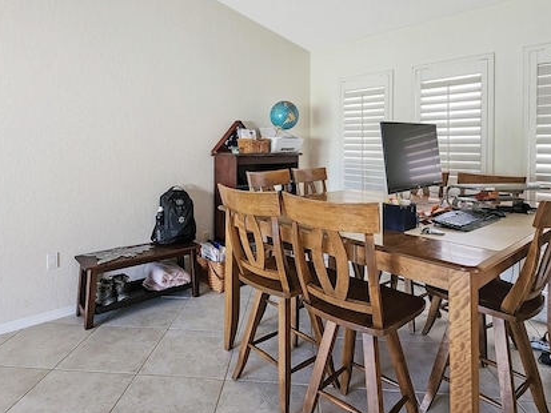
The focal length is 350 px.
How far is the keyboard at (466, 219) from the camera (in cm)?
172.7
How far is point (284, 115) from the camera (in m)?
3.609
